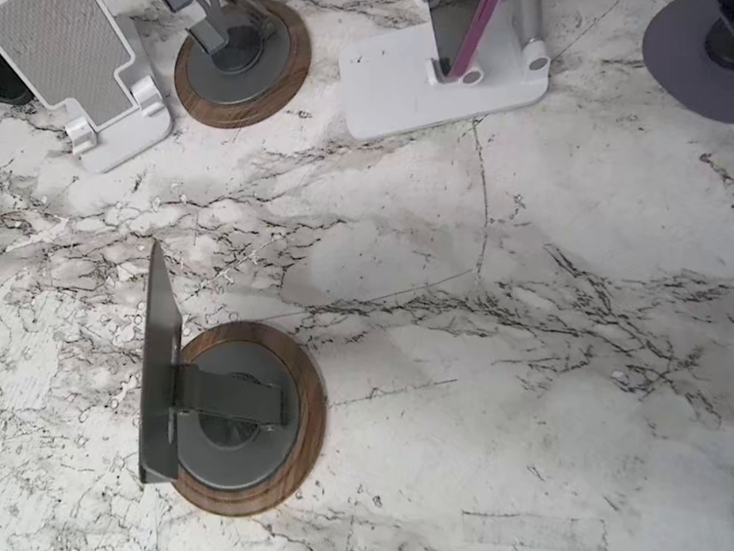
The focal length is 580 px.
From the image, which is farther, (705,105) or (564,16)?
(564,16)

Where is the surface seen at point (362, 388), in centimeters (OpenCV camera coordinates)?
(-0.5, 5.4, 29.8)

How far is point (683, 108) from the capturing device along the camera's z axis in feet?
1.09

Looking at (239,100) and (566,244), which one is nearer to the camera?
(566,244)

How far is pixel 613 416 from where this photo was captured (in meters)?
0.28

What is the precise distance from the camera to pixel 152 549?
0.28m

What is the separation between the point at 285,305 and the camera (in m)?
0.32

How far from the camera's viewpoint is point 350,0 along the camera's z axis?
0.38 meters

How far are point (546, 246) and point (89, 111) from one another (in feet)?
0.93

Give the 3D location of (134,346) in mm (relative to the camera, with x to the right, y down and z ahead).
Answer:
(-137, 39, 317)

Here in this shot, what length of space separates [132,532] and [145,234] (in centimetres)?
16.2

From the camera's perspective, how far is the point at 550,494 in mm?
276

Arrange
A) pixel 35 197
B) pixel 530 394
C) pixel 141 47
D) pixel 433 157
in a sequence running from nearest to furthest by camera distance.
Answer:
1. pixel 530 394
2. pixel 433 157
3. pixel 35 197
4. pixel 141 47

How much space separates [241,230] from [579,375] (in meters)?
0.19

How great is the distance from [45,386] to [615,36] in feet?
1.23

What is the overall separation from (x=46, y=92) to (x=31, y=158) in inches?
2.71

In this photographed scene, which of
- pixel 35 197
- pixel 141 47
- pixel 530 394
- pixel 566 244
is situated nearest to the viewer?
pixel 530 394

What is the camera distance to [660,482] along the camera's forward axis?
0.27 meters

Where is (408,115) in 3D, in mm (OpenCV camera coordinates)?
(20, -86, 340)

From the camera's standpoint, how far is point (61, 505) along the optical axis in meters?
0.29

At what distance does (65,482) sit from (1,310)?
11.7 centimetres

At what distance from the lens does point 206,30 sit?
0.32m

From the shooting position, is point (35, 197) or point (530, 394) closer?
point (530, 394)
